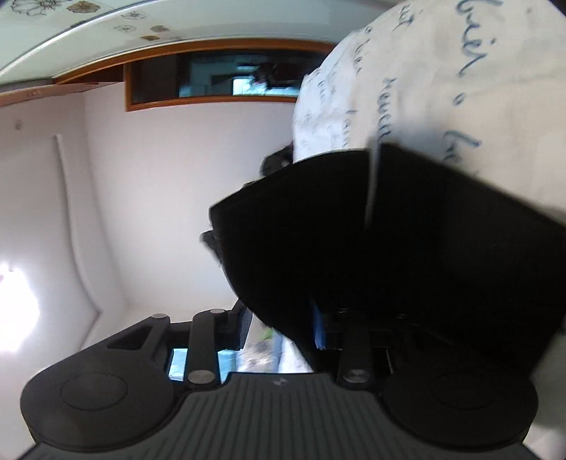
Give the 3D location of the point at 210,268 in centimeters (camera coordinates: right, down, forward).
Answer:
(-84.6, 34.5, 303.9)

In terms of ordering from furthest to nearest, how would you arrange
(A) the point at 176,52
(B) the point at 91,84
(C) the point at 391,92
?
1. (B) the point at 91,84
2. (A) the point at 176,52
3. (C) the point at 391,92

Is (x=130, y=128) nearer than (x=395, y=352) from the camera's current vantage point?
No

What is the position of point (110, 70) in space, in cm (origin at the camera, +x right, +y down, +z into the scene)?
(-159.1, -156.3, 168.9)

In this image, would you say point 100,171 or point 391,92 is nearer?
point 391,92

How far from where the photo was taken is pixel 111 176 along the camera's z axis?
2.483m

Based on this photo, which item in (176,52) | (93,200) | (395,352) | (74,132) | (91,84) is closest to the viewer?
(395,352)

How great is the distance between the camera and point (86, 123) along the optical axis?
2.158 metres

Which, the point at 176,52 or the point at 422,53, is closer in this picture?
the point at 422,53

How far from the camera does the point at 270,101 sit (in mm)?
2204

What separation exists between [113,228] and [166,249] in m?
0.780

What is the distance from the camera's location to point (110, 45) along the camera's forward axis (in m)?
0.765

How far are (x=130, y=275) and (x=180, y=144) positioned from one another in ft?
6.403

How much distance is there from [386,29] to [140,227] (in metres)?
3.181

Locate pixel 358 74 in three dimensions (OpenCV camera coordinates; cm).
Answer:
(5.9, -12.8, 17.0)

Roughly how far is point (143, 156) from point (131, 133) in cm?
29.2

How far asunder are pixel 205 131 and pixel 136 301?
8.614 feet

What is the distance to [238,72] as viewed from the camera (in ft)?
8.138

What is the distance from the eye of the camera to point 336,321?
9.0 centimetres

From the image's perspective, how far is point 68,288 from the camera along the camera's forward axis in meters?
2.283

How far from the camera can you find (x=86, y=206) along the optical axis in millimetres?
2479

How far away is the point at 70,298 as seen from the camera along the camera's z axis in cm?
231.9

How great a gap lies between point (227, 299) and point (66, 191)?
2.390m
